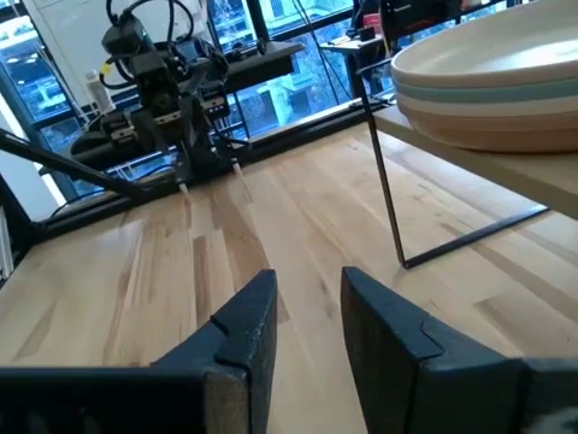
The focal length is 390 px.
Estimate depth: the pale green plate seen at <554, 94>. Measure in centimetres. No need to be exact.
Around 16 centimeters.
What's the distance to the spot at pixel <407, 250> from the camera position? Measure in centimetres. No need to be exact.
Around 39 centimeters.
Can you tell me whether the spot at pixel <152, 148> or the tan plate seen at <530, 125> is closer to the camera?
The tan plate seen at <530, 125>.
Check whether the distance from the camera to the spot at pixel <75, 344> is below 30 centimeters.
No.
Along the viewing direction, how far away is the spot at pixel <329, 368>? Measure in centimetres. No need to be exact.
Around 29 centimeters.
